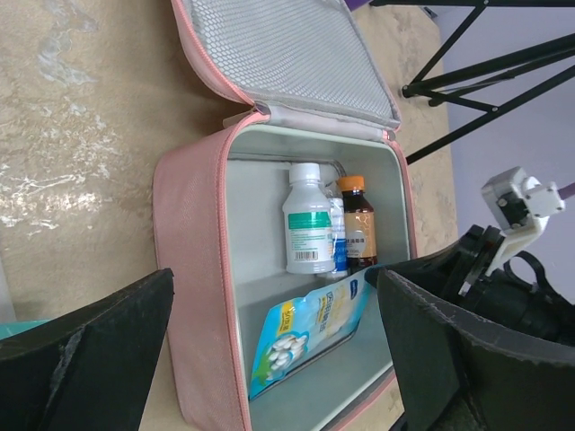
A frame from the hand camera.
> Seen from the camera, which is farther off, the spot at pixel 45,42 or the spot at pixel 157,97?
It would be the spot at pixel 157,97.
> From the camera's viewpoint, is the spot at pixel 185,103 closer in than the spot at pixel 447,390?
no
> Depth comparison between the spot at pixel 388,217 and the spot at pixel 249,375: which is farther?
The more distant is the spot at pixel 388,217.
